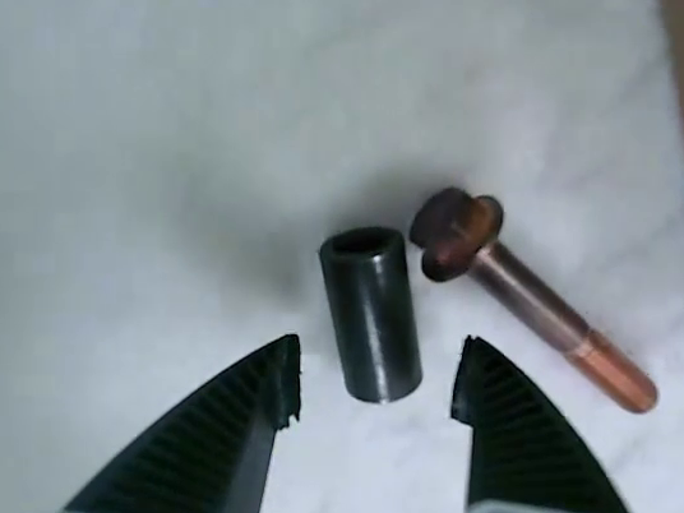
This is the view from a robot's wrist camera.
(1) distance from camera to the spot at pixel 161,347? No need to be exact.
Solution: Its depth is about 13cm.
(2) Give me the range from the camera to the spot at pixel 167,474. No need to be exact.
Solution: 9cm from the camera.
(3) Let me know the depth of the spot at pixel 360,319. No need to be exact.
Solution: Around 12cm.
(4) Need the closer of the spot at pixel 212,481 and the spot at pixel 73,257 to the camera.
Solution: The spot at pixel 212,481 is in front.
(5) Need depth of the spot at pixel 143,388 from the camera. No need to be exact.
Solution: The spot at pixel 143,388 sits about 14cm away.
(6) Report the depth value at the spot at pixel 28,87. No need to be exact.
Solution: It's 11cm away.
